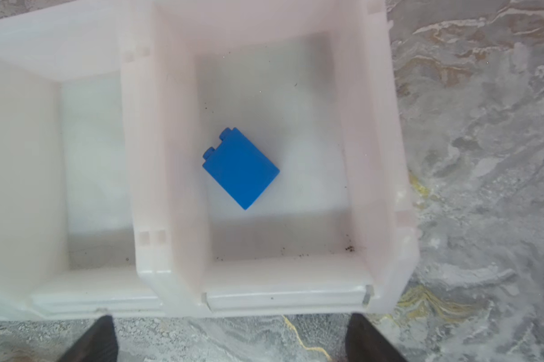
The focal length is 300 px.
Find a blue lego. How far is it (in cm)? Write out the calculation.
Position in the image: (241, 167)
Edge pixels: (217, 146), (263, 191)
Apparent size = √((263 - 217)² + (191 - 146)²) = 64 px
Physical size ≈ 3.9 cm
Depth = focal length · physical size / apparent size = 300 · 3.9 / 64 = 18.3 cm
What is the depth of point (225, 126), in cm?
22.4
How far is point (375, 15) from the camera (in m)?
0.135
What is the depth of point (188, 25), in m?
0.181
